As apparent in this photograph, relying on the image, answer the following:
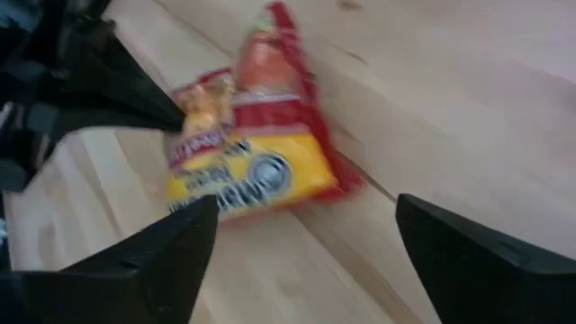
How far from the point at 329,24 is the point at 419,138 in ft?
0.341

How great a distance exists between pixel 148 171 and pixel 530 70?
28.1 cm

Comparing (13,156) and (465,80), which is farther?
(13,156)

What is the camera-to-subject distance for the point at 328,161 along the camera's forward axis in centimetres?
15.4

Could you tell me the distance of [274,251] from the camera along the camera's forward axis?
0.595 feet

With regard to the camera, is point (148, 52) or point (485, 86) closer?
point (485, 86)

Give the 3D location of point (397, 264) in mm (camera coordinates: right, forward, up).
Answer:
(54, 145, -50)

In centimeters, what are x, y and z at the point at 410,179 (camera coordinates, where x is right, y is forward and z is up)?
(6.4, 15.1, -0.9)

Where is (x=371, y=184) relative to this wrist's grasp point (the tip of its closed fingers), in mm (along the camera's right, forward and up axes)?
(35, 52, 6)

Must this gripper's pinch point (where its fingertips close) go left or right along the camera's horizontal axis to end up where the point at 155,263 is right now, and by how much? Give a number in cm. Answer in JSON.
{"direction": "left", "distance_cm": 4.0}

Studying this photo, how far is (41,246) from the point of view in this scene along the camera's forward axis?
344mm

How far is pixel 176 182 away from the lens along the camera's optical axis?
189mm

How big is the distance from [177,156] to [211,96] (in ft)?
0.151

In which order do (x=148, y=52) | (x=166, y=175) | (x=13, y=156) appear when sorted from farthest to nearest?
(x=148, y=52)
(x=166, y=175)
(x=13, y=156)

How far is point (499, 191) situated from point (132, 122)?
0.709 ft

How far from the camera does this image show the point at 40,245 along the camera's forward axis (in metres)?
0.345

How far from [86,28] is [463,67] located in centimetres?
20.7

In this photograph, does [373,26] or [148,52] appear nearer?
[373,26]

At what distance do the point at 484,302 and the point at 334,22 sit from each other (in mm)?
185

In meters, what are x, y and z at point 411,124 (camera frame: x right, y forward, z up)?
(0.067, 0.158, 0.020)

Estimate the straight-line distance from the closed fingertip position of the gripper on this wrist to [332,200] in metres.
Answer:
0.062

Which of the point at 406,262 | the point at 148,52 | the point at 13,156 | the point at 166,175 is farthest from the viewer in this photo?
the point at 148,52

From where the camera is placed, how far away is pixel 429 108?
15.5cm

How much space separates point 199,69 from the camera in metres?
0.267

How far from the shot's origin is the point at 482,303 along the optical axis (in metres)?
0.068

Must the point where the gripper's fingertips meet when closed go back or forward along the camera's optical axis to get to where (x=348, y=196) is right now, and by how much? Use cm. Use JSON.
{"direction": "forward", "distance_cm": 5.5}

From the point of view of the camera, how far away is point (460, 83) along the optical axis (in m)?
0.150
